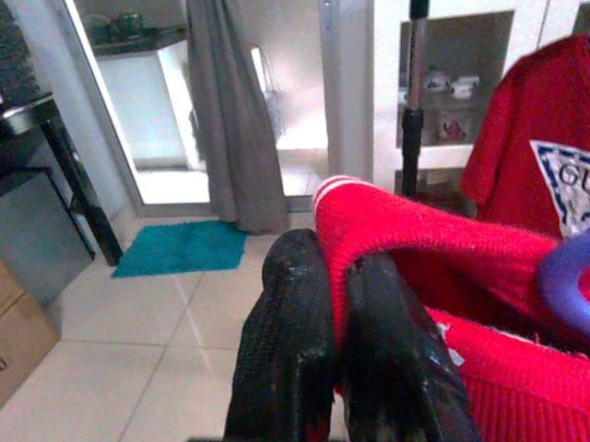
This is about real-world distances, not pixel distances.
Query: How far is it from point x=503, y=90 over to point x=180, y=355?
Result: About 1036 mm apart.
Query: Tell me the distance between the camera and point x=560, y=272.
Result: I'd say 73 mm.
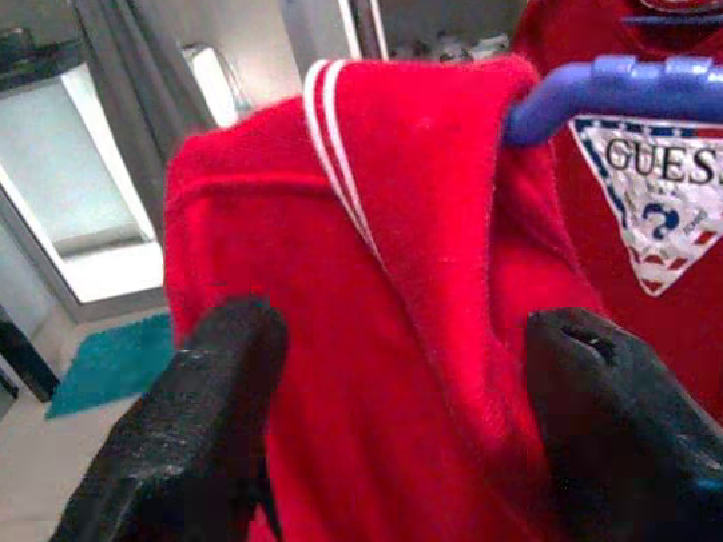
Query: How far is it from point x=302, y=146 over to point x=468, y=375?
Result: About 61 mm apart.
Query: Tell me the distance between the camera and point x=398, y=526.
Result: I'd say 130 mm.
